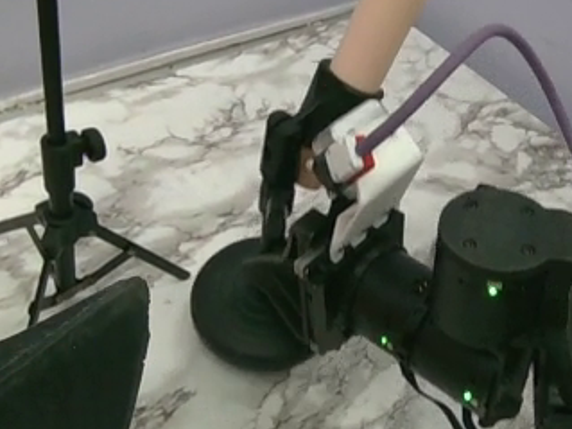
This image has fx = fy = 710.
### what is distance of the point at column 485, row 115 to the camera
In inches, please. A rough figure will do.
33 in

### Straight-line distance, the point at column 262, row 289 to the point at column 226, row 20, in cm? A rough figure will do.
44 cm

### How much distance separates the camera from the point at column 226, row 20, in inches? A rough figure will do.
33 in

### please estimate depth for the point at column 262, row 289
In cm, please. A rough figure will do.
51 cm

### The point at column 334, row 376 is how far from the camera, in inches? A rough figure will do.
22 in

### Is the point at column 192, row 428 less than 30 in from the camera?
Yes

